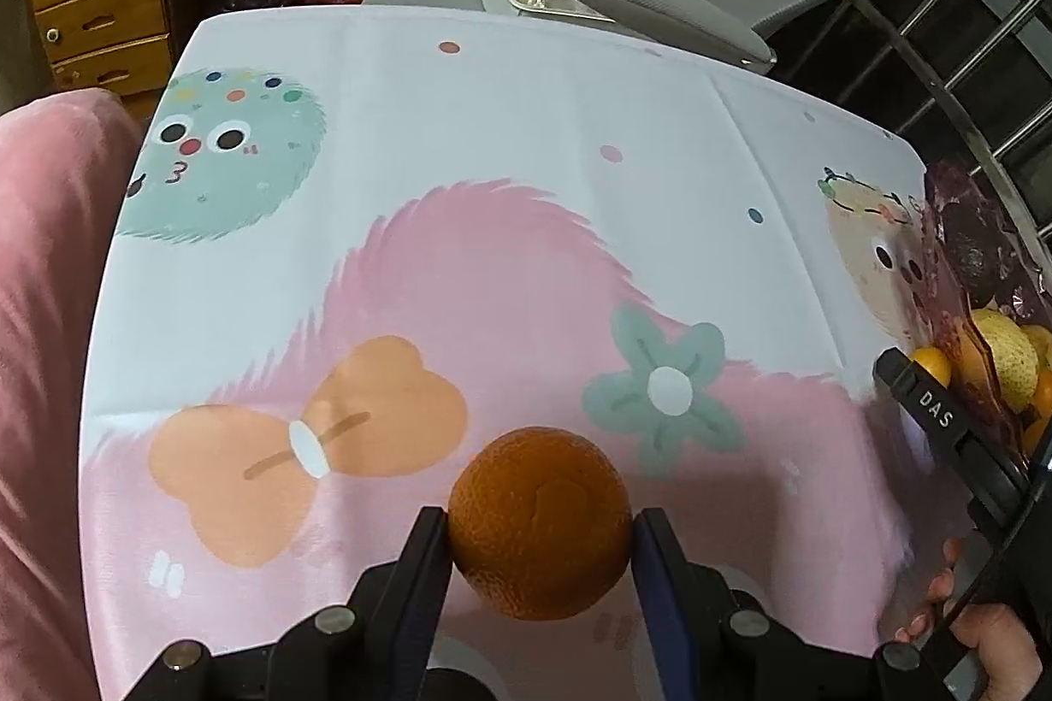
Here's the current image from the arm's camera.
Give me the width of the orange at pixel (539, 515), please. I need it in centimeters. 3.8 centimeters
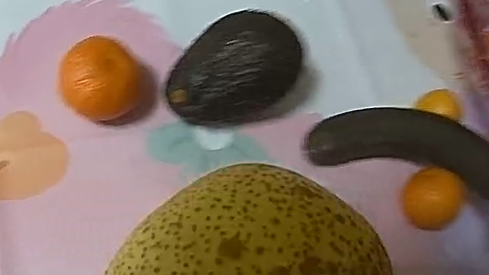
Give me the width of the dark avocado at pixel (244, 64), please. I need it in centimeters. 7.5 centimeters
